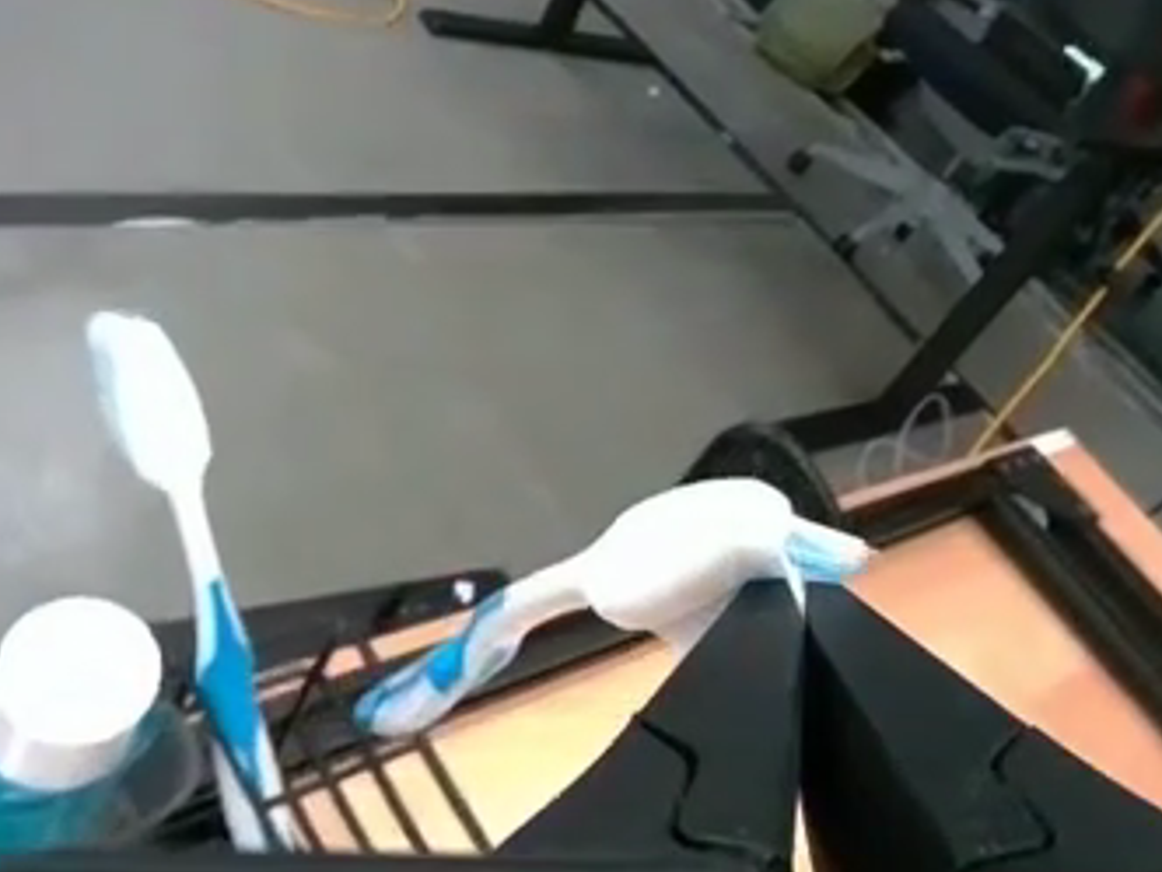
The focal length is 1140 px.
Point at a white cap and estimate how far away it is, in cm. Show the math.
Position in the image: (78, 667)
Edge pixels: (35, 789), (102, 601)
Span in pixels = sqrt((102 - 35)**2 + (789 - 601)**2) = 200 px
Real span ~ 3.0 cm
Distance = focal length * real span / span in pixels = 1140 * 3.0 / 200 = 17.1 cm
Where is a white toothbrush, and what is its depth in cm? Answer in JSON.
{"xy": [148, 390], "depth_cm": 18.6}
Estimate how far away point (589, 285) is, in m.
2.24
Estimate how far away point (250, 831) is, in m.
0.25
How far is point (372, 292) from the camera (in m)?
1.90
